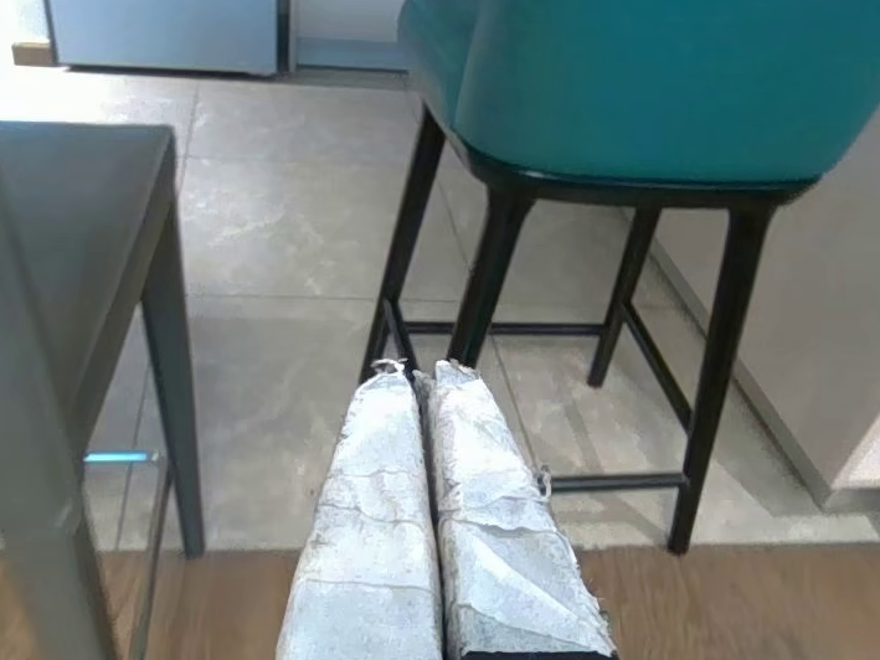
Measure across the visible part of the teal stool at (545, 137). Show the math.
Physical span ~ 41.8 cm
Endpoints: (410, 73), (762, 242)
Apparent span = sqrt((762 - 410)**2 + (242 - 73)**2) = 390 px
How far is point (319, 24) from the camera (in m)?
2.346
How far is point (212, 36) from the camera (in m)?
2.263
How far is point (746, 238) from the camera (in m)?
0.855
